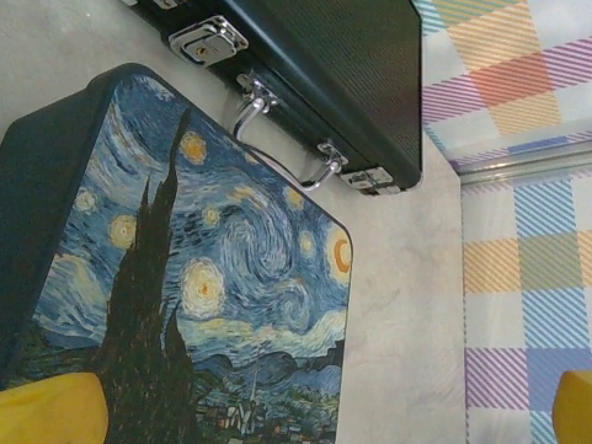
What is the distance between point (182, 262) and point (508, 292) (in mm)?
686

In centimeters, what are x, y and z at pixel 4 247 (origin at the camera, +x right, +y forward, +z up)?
(-9.3, 15.9, -0.8)

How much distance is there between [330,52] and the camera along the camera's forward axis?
1.044ft

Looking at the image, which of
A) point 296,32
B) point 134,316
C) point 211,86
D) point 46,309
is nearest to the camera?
point 46,309

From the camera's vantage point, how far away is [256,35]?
267mm

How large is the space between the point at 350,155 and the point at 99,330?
0.889 ft

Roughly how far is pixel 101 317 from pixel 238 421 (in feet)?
0.246

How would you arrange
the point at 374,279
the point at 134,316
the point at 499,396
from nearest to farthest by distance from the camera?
1. the point at 134,316
2. the point at 374,279
3. the point at 499,396

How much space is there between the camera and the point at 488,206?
2.660 ft

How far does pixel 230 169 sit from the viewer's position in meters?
0.208

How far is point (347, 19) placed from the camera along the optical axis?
1.137ft

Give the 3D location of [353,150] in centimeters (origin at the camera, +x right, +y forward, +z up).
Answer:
(4.6, 37.9, 5.6)

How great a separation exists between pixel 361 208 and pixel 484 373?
0.417 m

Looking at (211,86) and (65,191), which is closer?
(65,191)

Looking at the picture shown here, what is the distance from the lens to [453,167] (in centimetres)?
83.3

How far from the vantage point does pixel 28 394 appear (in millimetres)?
84

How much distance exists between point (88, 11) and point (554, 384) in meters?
0.718

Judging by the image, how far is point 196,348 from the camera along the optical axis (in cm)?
18.1

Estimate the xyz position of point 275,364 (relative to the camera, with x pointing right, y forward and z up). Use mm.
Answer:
(-9, 217, -64)

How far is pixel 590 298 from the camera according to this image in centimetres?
67.7

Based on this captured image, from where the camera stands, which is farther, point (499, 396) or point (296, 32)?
point (499, 396)

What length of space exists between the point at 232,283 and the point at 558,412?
135 millimetres

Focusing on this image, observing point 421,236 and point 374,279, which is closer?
point 374,279
